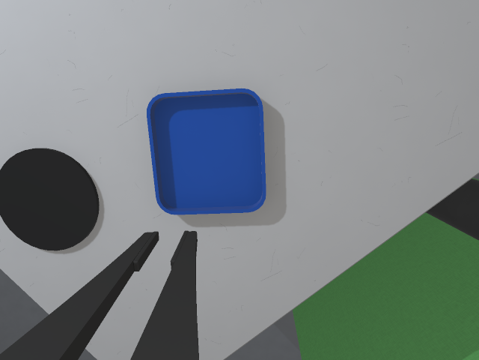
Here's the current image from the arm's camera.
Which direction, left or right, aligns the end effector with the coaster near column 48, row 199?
Left, I think.

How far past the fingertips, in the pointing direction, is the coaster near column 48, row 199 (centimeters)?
11.6 cm ahead.

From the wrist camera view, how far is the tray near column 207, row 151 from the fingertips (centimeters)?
I'd put it at 11.4 cm.

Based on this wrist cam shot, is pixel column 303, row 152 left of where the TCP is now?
no

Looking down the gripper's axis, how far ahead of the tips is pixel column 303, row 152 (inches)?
Estimated 4.3 in.

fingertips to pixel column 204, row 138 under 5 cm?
no

